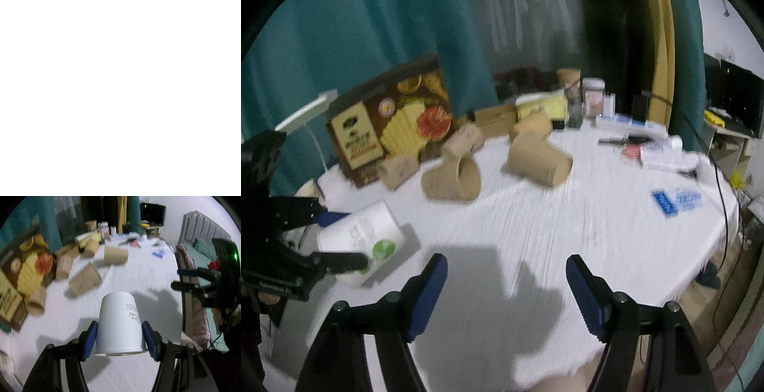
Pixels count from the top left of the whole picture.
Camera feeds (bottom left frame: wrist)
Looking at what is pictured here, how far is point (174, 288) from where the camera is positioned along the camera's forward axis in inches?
5.62

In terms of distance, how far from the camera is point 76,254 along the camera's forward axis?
0.388 meters

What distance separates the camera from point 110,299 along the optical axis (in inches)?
4.79

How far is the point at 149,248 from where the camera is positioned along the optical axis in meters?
0.419

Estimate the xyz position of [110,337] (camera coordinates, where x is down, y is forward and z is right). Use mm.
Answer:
(37, 84, -8)

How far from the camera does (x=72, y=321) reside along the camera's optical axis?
21.5cm

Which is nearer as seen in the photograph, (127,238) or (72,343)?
(72,343)

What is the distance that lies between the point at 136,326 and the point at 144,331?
1.2 cm

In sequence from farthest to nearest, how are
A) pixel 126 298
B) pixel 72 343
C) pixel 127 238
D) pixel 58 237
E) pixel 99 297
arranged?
pixel 127 238 → pixel 58 237 → pixel 99 297 → pixel 126 298 → pixel 72 343

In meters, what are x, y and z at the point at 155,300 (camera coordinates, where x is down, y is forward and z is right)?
(0.003, 0.245, 0.102)

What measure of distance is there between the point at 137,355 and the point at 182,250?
1776 millimetres

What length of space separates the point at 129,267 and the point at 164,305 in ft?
0.601

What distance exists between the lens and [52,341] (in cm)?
17.9

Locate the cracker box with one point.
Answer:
(22, 268)

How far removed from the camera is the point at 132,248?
1.371ft

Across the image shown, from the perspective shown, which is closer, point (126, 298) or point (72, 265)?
point (126, 298)

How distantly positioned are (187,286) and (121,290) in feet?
0.582

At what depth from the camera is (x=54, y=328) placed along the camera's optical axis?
19.9 centimetres
